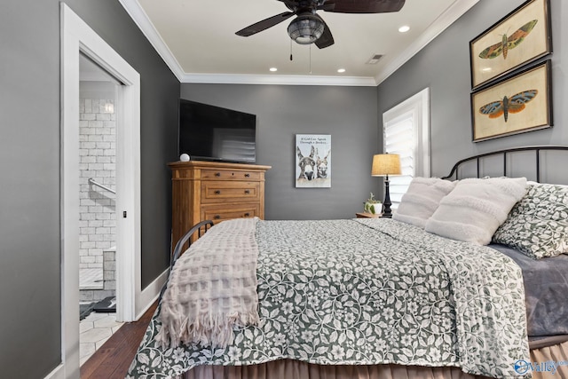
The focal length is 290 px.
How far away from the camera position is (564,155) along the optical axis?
1.76 m

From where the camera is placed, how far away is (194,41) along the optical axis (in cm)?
322

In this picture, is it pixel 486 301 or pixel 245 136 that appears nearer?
pixel 486 301

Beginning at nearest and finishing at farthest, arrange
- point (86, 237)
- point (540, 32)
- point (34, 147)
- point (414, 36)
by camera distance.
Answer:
point (34, 147), point (540, 32), point (414, 36), point (86, 237)

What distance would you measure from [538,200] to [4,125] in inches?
105

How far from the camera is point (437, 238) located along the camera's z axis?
1719 millimetres

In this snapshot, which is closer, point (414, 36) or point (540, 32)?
point (540, 32)

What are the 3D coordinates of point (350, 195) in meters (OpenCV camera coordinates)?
(1.03, 0.10, 4.46)

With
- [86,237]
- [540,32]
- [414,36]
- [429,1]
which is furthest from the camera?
[86,237]

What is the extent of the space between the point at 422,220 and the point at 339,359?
1377 millimetres

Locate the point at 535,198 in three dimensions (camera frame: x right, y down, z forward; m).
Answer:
(1.39, 0.05, 1.58)

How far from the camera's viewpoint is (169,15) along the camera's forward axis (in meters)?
2.71

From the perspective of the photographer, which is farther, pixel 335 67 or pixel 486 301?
pixel 335 67

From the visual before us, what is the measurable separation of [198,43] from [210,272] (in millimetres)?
2969

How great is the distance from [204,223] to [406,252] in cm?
138

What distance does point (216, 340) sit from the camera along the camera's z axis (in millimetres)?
1133

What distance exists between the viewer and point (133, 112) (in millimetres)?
2600

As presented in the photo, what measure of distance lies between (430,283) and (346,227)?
1071 mm

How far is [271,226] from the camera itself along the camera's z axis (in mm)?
2285

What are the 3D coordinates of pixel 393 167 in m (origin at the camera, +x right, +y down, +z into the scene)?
(1.28, -0.26, 3.33)

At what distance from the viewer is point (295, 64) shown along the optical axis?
385cm

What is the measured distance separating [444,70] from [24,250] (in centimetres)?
352

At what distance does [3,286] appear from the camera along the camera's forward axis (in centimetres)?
127
